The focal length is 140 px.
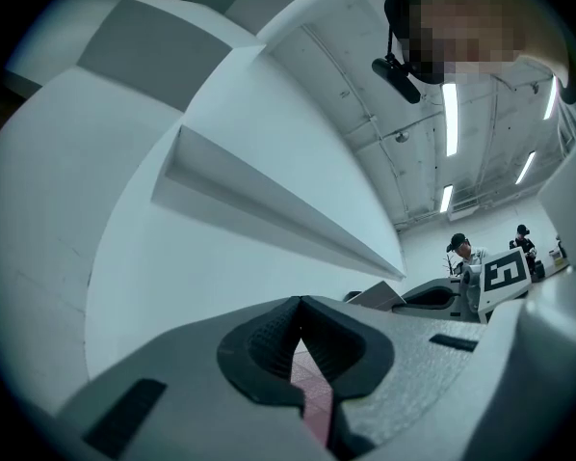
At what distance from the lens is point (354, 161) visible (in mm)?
1767

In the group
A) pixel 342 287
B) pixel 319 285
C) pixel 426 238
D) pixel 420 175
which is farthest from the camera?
pixel 426 238

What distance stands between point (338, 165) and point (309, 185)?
649 millimetres

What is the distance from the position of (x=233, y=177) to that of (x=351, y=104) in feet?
6.05

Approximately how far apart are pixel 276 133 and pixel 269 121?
0.228 ft

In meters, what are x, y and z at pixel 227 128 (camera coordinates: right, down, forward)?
(-0.185, -0.303, 0.367)

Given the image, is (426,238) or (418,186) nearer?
(418,186)

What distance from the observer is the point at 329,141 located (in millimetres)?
1142

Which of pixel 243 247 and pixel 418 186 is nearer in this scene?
pixel 243 247

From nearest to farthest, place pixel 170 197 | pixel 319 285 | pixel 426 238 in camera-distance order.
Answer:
pixel 170 197, pixel 319 285, pixel 426 238

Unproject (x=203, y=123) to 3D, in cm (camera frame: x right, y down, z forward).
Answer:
(-23.1, -28.4, 31.0)

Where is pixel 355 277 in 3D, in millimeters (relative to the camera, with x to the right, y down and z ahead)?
(570, 400, 1128)

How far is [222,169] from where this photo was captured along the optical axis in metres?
0.41

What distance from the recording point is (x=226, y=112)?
0.38 metres

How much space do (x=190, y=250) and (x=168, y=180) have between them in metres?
0.22

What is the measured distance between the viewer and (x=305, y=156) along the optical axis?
0.68m

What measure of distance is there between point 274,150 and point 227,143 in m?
0.20

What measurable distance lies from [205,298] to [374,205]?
2131 millimetres

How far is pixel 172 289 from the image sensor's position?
31.0cm

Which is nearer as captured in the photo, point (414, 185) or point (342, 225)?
point (342, 225)

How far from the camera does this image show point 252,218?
1.838 ft

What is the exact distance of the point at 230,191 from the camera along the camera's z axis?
51.7 centimetres

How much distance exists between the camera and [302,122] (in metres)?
0.81
